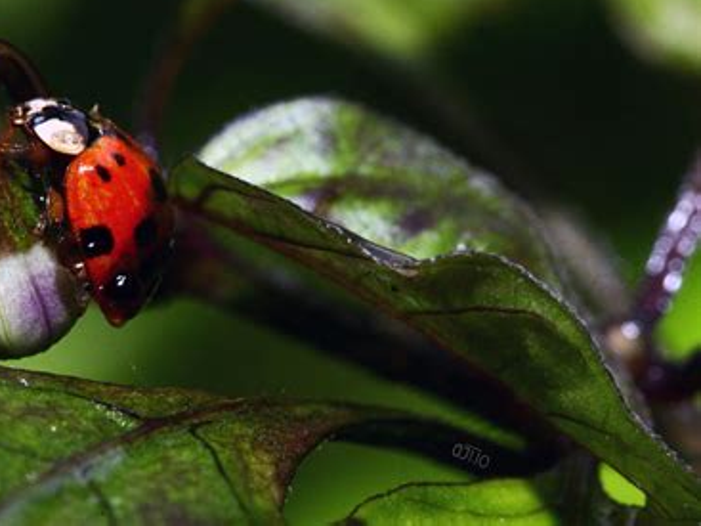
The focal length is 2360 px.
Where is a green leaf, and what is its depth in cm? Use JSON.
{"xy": [379, 182], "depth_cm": 7.7}
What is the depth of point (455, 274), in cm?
6.5
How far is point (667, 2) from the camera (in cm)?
10.2
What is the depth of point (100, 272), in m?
0.07
